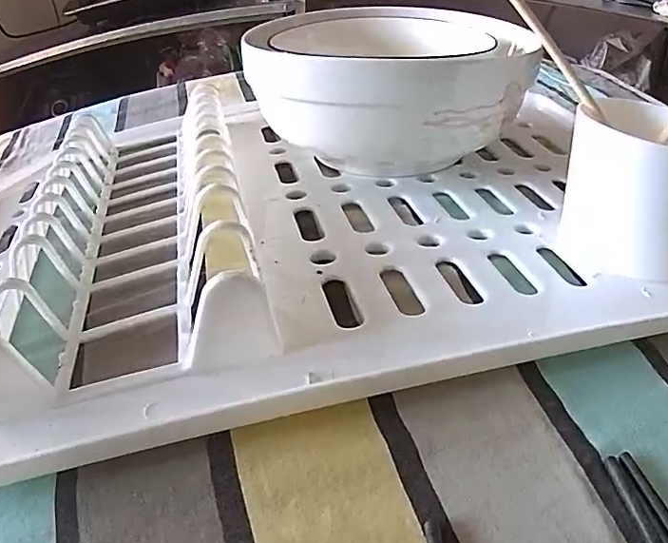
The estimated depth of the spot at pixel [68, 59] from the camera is 1201 mm.
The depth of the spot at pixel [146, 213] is 291 mm.
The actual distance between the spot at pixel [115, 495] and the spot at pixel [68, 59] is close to 1321 mm.
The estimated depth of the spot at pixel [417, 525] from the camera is 141 mm.
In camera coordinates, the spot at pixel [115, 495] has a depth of 155 mm.
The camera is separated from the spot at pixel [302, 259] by 241 mm.
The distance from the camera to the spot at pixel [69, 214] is 260 mm.
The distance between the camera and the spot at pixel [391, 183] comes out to 304 mm.
